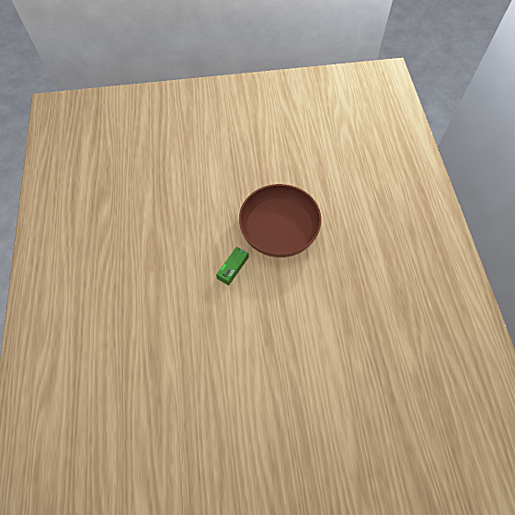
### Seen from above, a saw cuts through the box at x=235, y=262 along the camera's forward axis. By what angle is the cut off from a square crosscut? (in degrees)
Approx. 58 degrees

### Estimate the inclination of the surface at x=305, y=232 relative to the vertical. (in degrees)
Approx. 89 degrees

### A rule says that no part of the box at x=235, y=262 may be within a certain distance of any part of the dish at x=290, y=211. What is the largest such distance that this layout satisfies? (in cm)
Approx. 1 cm

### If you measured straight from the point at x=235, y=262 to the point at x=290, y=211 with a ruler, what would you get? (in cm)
Approx. 12 cm

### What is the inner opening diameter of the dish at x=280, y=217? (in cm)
Approx. 11 cm

